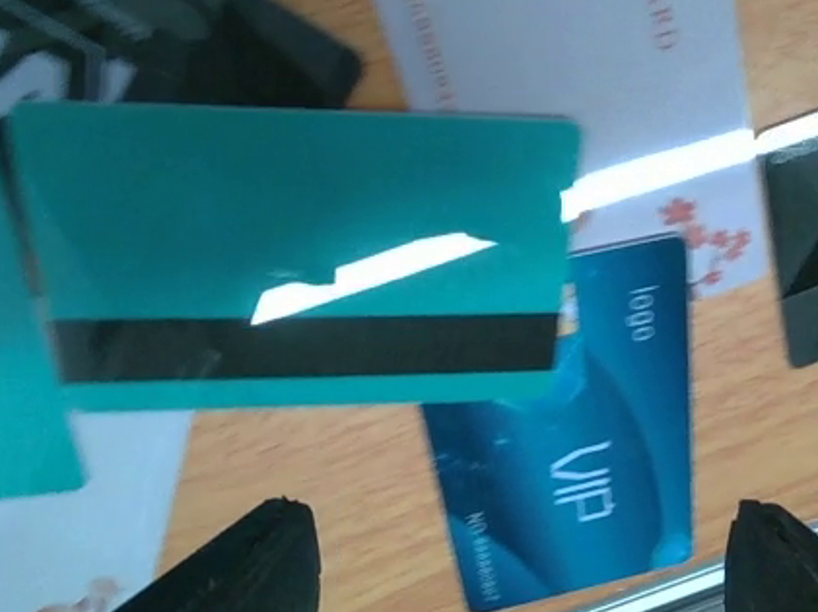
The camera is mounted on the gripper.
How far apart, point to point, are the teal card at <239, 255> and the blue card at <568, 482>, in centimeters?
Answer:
roughly 8 centimeters
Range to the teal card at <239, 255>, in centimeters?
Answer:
12 centimeters or so.
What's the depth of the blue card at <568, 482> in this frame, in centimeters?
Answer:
16 centimeters from the camera.
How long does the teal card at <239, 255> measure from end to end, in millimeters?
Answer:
Somewhere around 84 millimeters.
